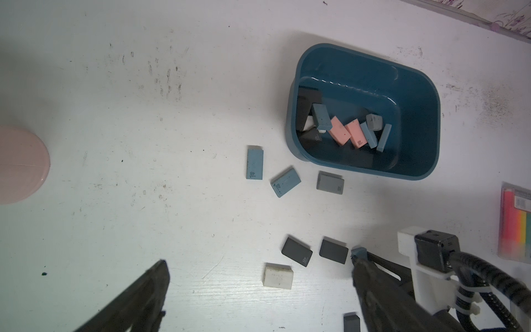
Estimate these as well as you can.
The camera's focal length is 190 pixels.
### L/R offset to the dark eraser near 294,249 from the tips in meters? Number only. Use signs: + is left.
-0.049

### Give the lateral move that would center the gripper on the light blue eraser near 386,132. (Unit: meters) Number only. Positive means left.
-0.214

### Along the gripper's pointing direction, how far is the fingertip plane from the dark eraser near 294,249 in meters? Number only.
0.142

### With 0.1 meters more along my pointing direction, would I still be short of the light blue eraser near 386,132?
yes

